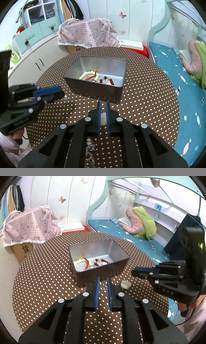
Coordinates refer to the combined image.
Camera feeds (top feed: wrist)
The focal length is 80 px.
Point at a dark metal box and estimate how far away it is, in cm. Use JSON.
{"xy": [96, 90], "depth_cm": 17.2}
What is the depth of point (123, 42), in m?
1.181
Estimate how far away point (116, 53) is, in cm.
35.3
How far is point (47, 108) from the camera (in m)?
0.194
